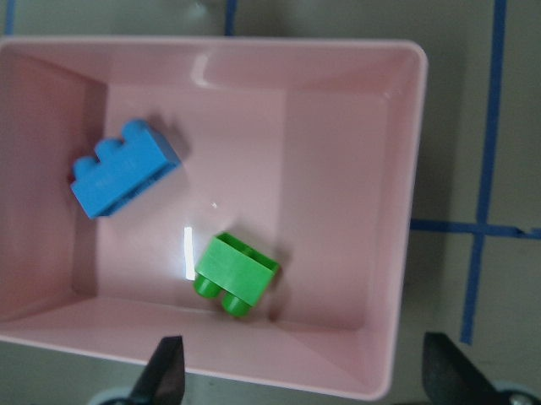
Q: Should I advise someone starting from the green block @ [232, 266] to search to the left in the image for the blue block @ [130, 164]?
A: Yes.
Q: Seen from the wrist camera, if the arm fetches the blue block @ [130, 164] and brings it back to the gripper's starting point, is the trip back a move to the left?
A: No.
